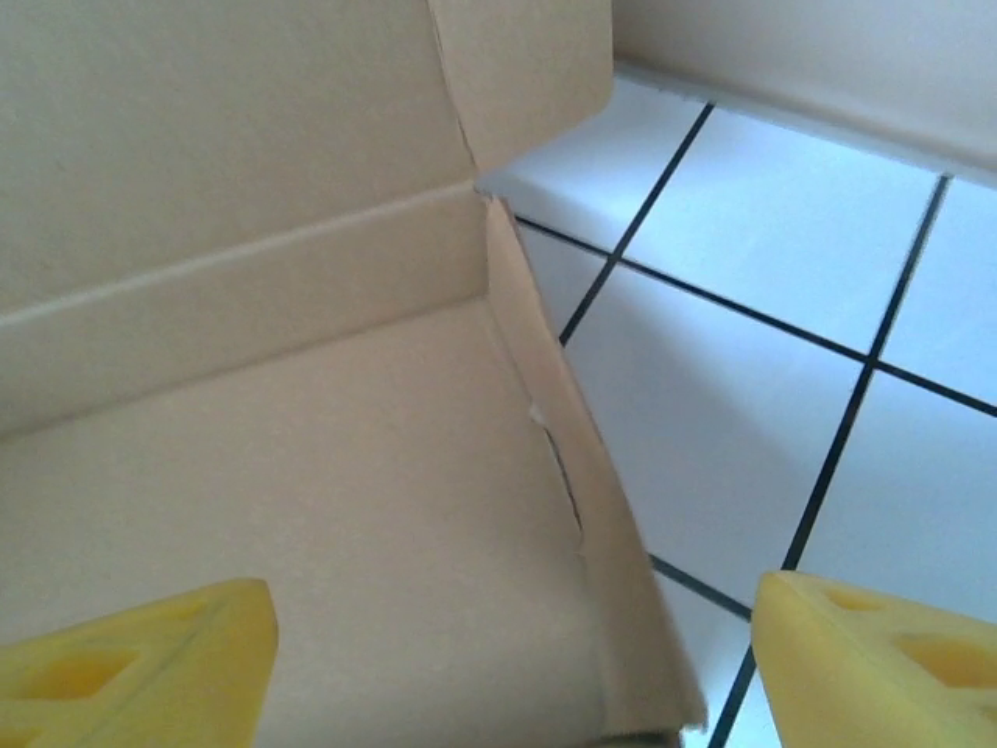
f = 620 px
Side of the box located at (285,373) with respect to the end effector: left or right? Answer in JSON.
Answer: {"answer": "left"}
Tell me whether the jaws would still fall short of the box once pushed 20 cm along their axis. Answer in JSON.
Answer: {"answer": false}
